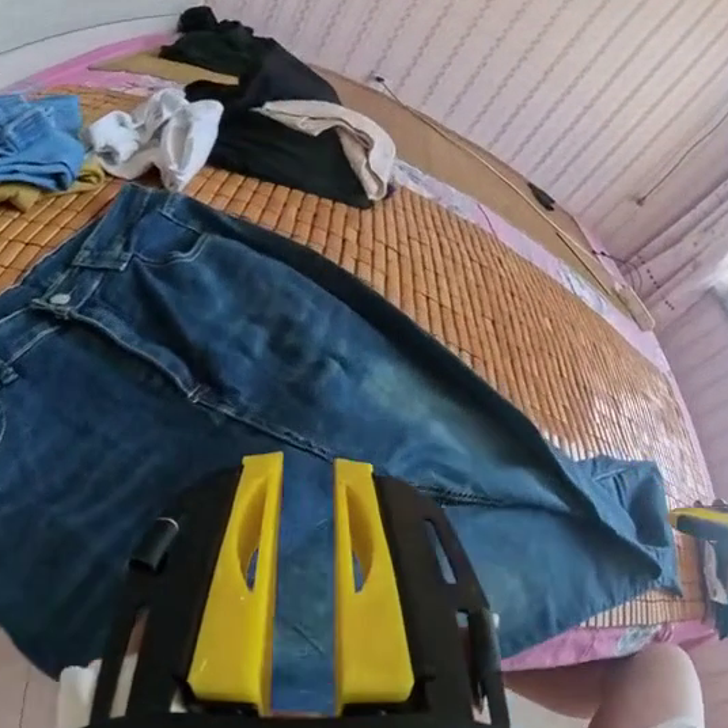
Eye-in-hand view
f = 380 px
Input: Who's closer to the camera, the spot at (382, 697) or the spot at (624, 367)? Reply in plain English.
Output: The spot at (382, 697) is nearer.
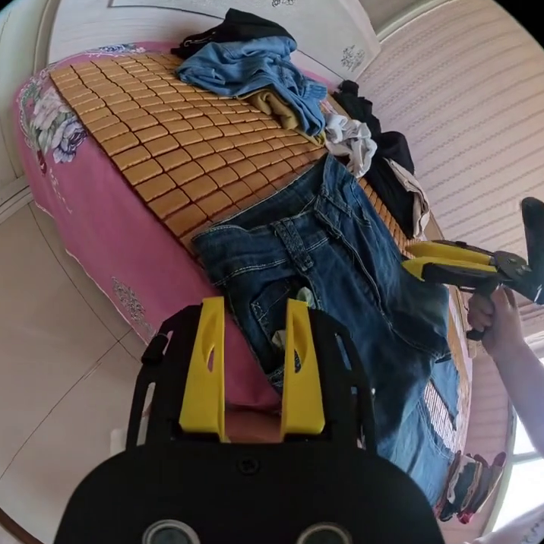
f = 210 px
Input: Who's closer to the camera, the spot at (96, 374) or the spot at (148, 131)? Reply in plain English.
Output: The spot at (148, 131) is nearer.
